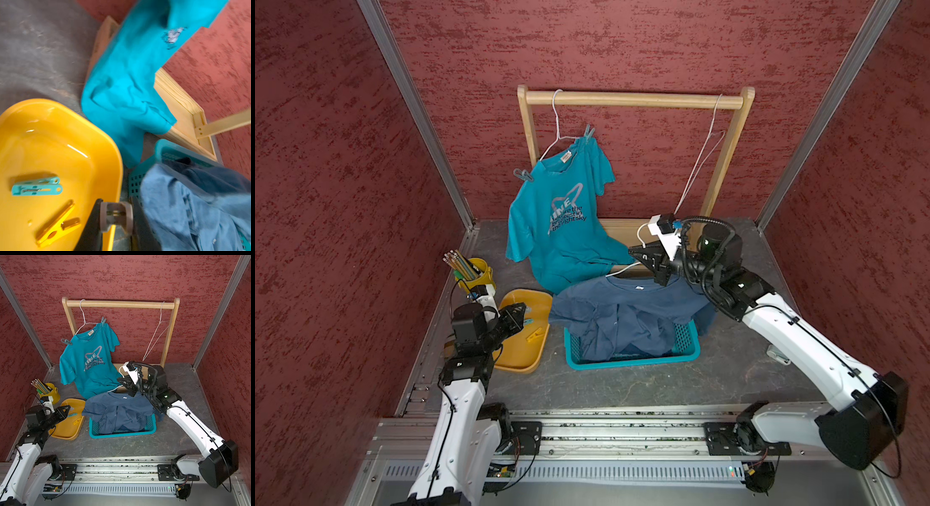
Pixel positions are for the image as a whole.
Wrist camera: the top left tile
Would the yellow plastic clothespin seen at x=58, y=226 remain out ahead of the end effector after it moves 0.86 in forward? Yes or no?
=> yes
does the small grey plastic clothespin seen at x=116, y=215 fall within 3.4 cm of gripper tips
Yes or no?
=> yes
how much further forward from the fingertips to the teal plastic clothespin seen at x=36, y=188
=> ~61 mm
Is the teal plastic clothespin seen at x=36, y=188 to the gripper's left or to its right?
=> left
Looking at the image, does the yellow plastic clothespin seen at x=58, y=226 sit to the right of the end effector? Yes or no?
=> no
